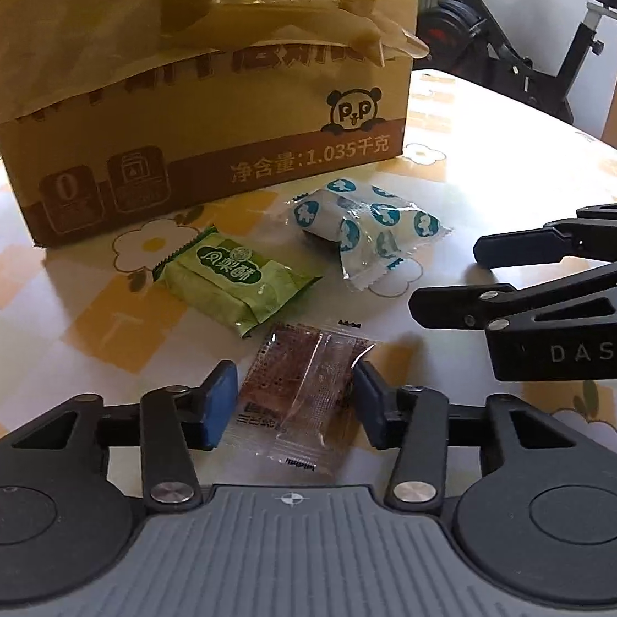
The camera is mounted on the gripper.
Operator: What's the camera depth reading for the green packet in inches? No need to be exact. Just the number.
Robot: 8
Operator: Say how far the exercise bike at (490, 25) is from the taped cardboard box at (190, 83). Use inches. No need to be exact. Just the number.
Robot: 60
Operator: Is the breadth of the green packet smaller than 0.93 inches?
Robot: No
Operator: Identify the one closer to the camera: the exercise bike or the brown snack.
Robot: brown snack
